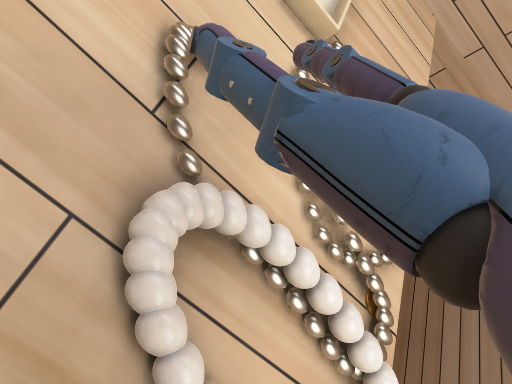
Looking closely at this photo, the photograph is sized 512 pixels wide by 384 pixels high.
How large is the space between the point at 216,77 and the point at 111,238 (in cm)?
13.4

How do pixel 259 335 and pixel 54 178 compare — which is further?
pixel 259 335

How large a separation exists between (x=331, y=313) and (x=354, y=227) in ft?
0.741

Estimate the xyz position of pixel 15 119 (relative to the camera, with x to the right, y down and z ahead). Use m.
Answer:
(-0.123, -0.037, 0.232)

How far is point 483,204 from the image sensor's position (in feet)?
0.273

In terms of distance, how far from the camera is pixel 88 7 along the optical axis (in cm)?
28.8

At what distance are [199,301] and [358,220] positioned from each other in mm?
190

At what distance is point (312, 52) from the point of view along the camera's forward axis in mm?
207

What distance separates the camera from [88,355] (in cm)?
21.7

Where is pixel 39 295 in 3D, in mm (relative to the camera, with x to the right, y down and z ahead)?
(-101, 48, 212)

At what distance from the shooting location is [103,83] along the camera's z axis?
27.6 cm

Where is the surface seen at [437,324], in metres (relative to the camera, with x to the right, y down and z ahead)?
(0.495, 0.361, 1.234)

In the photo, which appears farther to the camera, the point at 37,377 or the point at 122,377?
the point at 122,377

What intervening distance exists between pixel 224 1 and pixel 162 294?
26.8 cm

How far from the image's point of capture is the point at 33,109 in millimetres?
240

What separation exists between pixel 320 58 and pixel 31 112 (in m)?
0.154

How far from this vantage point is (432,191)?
85 millimetres

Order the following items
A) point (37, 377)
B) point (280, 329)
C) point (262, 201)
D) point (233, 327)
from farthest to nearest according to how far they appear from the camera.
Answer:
point (262, 201), point (280, 329), point (233, 327), point (37, 377)

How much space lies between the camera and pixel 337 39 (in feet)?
1.656

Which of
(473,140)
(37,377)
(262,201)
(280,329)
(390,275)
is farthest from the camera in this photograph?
(390,275)

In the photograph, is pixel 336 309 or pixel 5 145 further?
pixel 336 309

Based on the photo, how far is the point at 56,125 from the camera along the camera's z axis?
24.6 cm

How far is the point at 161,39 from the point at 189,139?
0.081 meters
